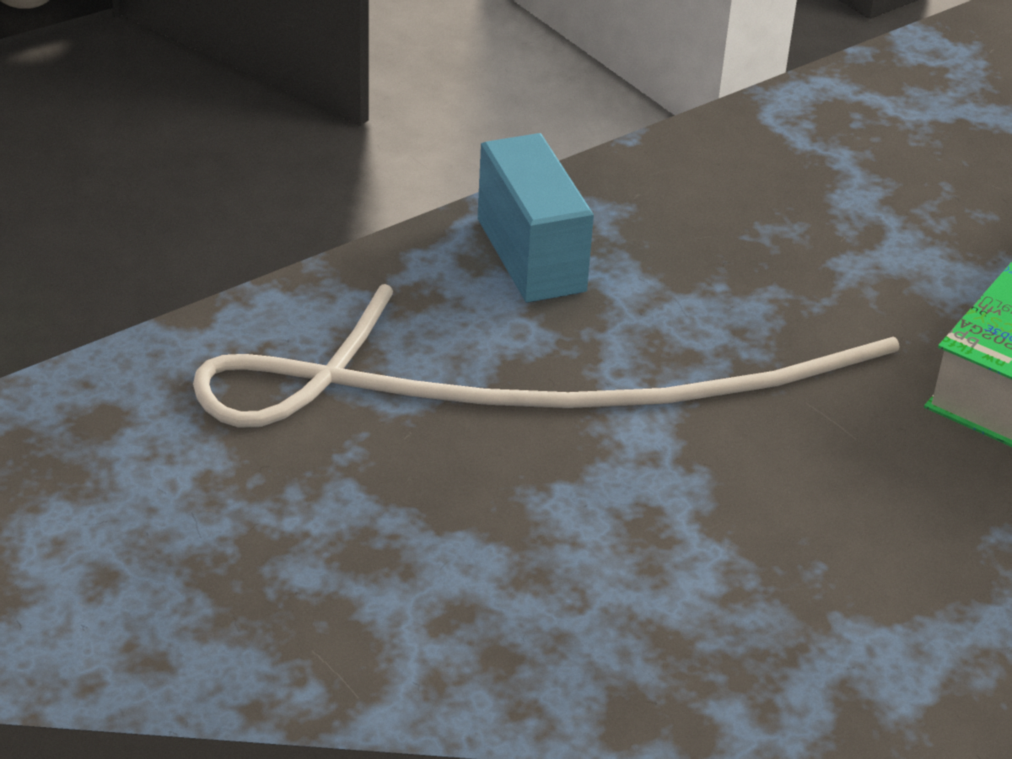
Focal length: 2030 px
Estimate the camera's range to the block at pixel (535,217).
Approximately 25.2 inches.
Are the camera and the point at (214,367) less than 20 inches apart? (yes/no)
no
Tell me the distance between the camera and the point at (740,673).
I'd estimate 21.3 inches.
